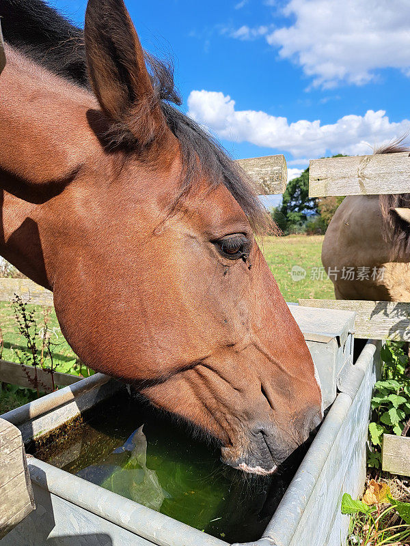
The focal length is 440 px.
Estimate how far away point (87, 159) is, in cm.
94.3
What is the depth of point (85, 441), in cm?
119.9
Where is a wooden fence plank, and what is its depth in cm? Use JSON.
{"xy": [266, 173], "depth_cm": 155.1}
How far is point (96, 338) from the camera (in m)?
0.984
